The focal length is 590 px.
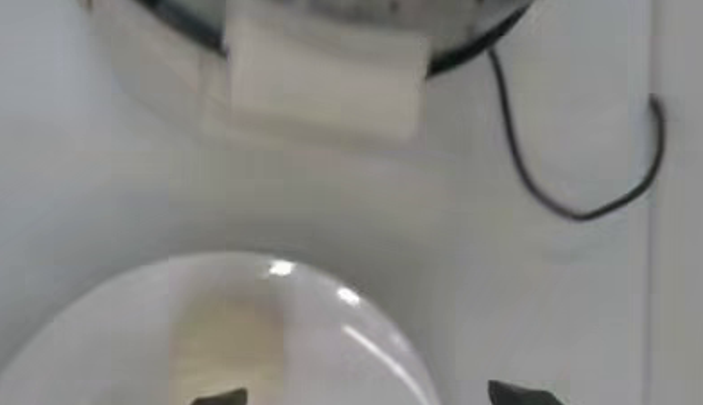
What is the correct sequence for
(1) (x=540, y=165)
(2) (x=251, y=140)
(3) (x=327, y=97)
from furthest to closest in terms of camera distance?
(1) (x=540, y=165), (2) (x=251, y=140), (3) (x=327, y=97)

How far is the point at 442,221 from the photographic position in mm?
467

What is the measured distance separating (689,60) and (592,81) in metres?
0.086

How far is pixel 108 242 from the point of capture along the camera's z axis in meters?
0.389

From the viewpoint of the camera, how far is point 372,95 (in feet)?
0.813

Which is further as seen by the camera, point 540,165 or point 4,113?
point 540,165

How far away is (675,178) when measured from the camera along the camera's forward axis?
527mm

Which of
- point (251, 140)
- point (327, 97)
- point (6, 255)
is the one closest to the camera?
point (327, 97)

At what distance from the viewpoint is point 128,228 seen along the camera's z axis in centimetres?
39.5

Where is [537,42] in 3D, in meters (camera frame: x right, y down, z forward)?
(0.160, -0.137, 0.526)

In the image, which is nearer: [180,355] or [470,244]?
[180,355]

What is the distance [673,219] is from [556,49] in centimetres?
18.1

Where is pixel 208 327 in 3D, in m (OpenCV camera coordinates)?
(-0.095, 0.083, 0.386)

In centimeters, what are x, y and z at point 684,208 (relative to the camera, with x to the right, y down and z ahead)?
(28.7, 0.6, 51.2)

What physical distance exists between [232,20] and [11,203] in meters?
0.234

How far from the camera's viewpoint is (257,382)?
39.2 centimetres

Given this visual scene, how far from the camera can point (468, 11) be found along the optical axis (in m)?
0.251

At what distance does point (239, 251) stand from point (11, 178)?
15.3 cm

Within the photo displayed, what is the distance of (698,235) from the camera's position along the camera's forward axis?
1.613ft

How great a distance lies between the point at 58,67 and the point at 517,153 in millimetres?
349

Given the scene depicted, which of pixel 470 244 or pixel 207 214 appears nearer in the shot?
pixel 207 214

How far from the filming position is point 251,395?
390 millimetres

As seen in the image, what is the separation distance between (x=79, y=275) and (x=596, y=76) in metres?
0.454
